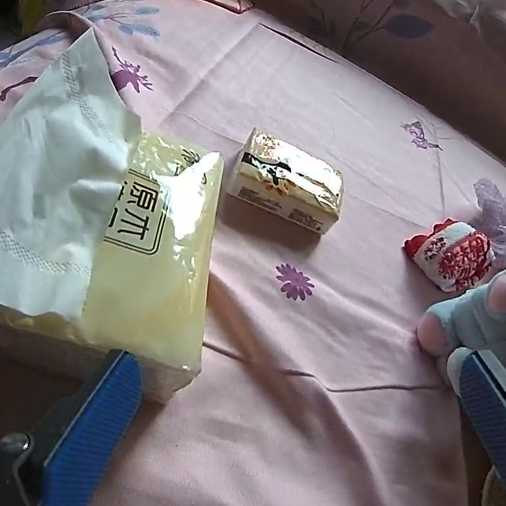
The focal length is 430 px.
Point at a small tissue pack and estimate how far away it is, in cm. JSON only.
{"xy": [288, 189], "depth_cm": 26.9}
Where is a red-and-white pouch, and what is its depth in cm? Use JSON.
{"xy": [451, 251], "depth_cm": 30.1}
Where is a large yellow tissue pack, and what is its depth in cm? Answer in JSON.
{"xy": [138, 269], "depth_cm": 15.0}
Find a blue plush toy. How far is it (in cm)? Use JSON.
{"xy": [495, 315], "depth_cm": 22.6}
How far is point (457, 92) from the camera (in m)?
0.562
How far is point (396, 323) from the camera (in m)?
0.274
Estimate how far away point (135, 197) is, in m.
0.165
